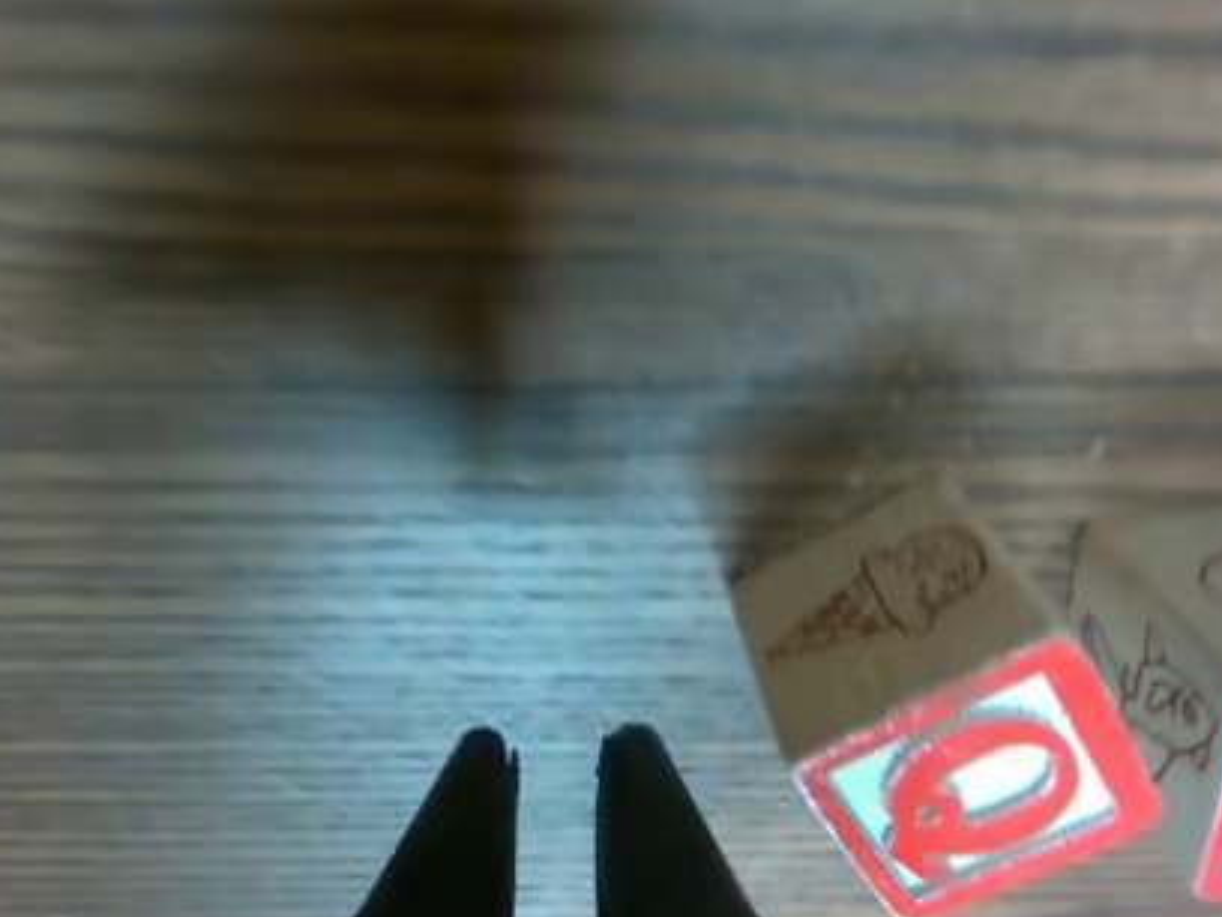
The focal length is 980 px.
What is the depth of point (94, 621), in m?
0.120
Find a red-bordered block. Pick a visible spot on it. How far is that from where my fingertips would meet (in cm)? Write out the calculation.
Where the fingertips would meet: pixel (533, 781), depth ≈ 9.5 cm
Red-bordered block: pixel (989, 789), depth ≈ 9.6 cm
Forward = object depth - fingertip depth = 9.6 - 9.5 = 0.1 cm
Right of the fingertips ≈ 4.5 cm
Down from the fingertips ≈ 0.1 cm
Total distance = √(forward² + right² + down²) = √(0.1² + 4.5² + 0.1²) = 4.5 cm
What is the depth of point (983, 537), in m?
0.105
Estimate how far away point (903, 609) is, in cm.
10.3
